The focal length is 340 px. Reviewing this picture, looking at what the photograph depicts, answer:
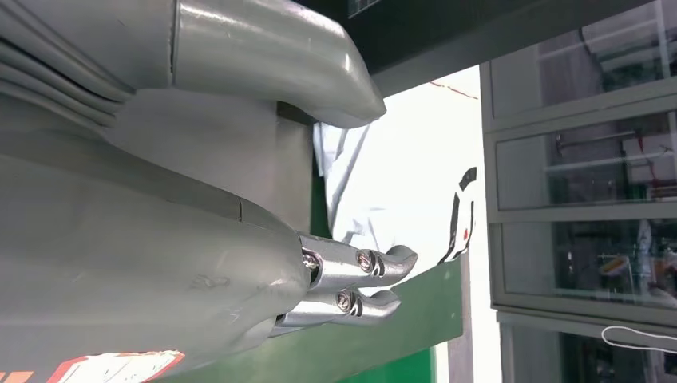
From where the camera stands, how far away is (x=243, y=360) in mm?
318

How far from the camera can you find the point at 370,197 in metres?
0.361
